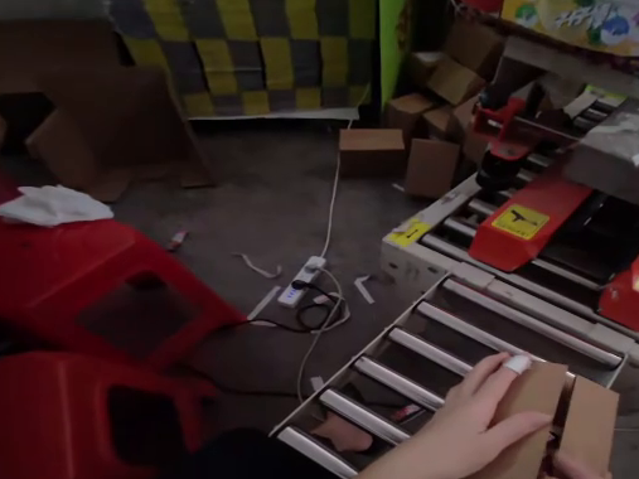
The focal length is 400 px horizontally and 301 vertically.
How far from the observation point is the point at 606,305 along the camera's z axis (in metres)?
0.453

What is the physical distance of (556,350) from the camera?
51.3cm

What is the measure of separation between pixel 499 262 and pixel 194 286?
0.669 m

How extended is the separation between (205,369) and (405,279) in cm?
68.8

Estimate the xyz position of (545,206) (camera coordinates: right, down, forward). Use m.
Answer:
(0.324, -0.069, 0.550)

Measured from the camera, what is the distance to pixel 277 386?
3.196 ft

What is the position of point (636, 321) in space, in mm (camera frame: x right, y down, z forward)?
(401, 127, 422)

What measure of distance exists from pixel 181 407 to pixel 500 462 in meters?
0.757

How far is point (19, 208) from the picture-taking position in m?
0.816

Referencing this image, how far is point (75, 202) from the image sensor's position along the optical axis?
864 millimetres

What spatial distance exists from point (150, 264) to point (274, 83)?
1098 millimetres

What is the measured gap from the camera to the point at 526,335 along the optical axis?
54.1 cm

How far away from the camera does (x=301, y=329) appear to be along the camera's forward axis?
111.0cm

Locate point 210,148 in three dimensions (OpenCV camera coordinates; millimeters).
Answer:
(-348, -397, 1654)

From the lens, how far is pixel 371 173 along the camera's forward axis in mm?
1509

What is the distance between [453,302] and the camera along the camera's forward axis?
61.4 cm
